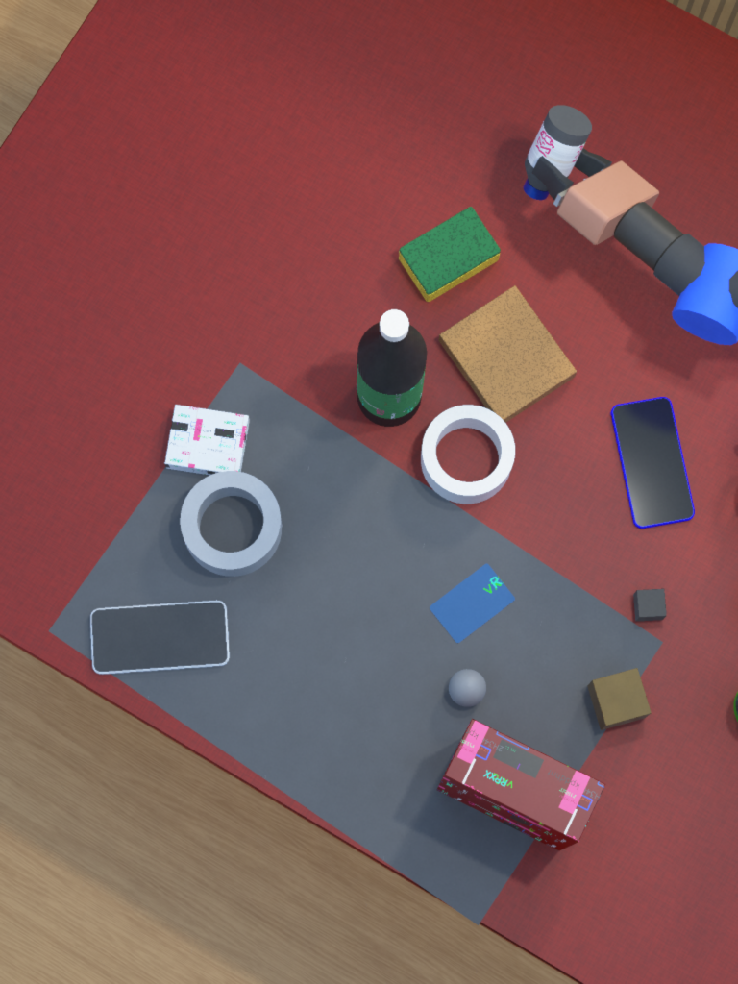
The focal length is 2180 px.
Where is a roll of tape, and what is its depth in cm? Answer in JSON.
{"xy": [481, 424], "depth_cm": 252.1}
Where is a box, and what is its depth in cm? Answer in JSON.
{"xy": [521, 786], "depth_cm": 225.7}
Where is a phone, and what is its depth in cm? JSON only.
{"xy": [652, 462], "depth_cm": 253.9}
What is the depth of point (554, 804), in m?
2.254
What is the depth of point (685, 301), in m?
2.342
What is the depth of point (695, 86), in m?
2.644
